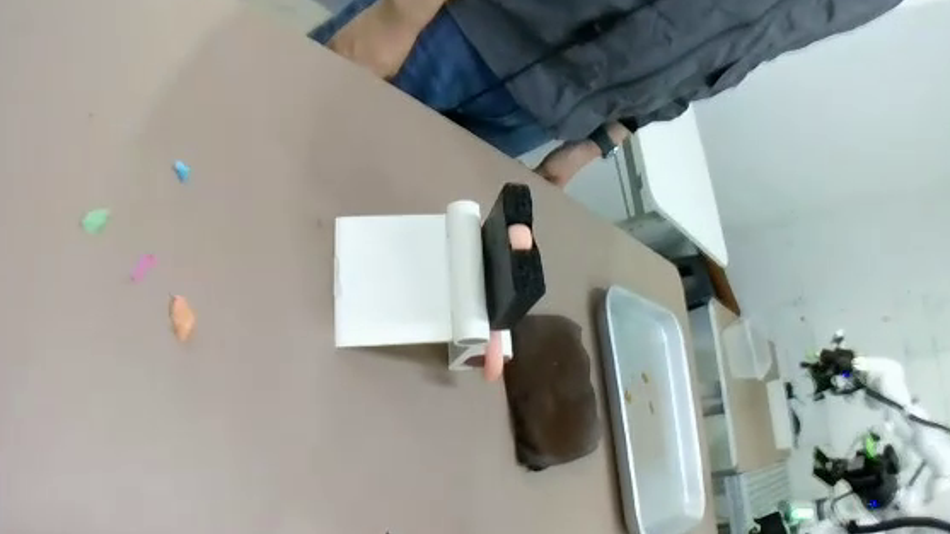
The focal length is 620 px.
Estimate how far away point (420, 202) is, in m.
0.55
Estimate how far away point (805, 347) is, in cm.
359.0
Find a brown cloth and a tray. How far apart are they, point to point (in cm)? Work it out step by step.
Brown cloth: pixel (550, 388), depth ≈ 65.7 cm
Tray: pixel (652, 405), depth ≈ 92.5 cm
Offset across the image ≈ 17.3 cm
Depth offset = 92.5 − 65.7 = 26.8 cm
Straight-line distance = √(offset across the image² + depth offset²) = √(17.3² + 26.8²) = 31.9 cm
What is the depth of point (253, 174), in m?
0.39
